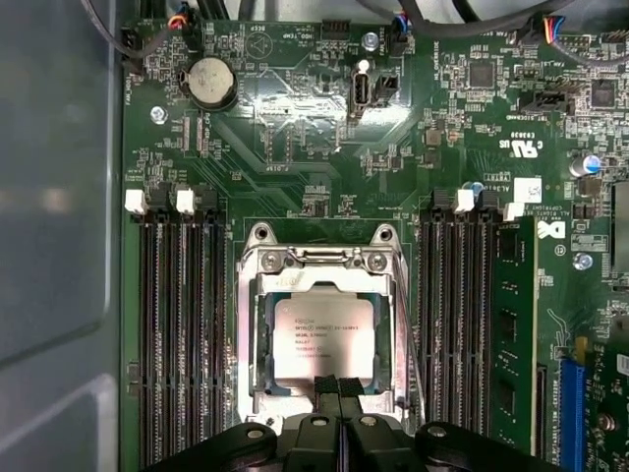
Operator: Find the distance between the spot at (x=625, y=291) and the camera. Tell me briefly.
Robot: Relative to the camera, the spot at (x=625, y=291) sits at a depth of 7.1 in.
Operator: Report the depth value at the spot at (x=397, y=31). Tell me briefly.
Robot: The camera sees the spot at (x=397, y=31) at a depth of 6.4 in.
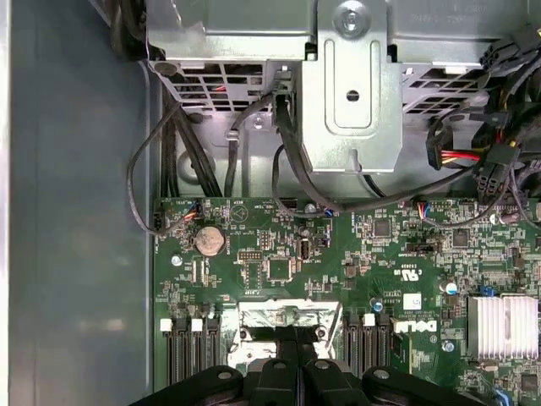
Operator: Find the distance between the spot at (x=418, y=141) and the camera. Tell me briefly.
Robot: Relative to the camera, the spot at (x=418, y=141) sits at a depth of 10.1 in.
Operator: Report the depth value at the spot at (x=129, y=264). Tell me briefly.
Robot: The camera sees the spot at (x=129, y=264) at a depth of 7.9 in.
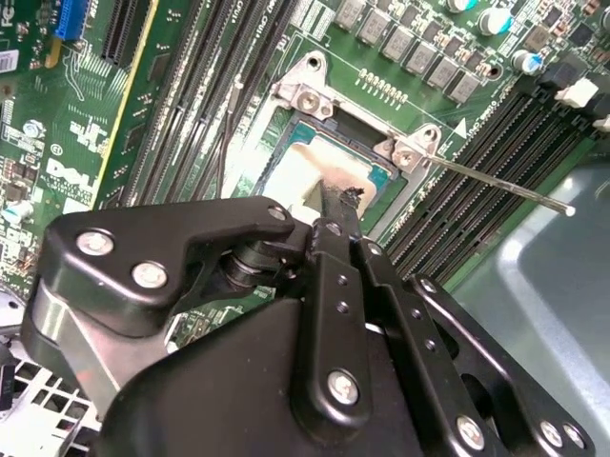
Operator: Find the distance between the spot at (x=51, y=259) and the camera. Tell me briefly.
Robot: Relative to the camera, the spot at (x=51, y=259) sits at a depth of 2.5 in.
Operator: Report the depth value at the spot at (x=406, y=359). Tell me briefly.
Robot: The camera sees the spot at (x=406, y=359) at a depth of 3.2 in.
